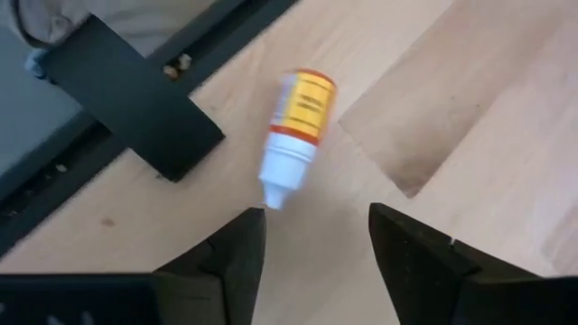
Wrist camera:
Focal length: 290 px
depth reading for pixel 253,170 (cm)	11.2
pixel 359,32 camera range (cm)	12.5
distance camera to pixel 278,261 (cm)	11.2
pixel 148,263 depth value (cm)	10.2
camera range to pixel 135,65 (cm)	9.9
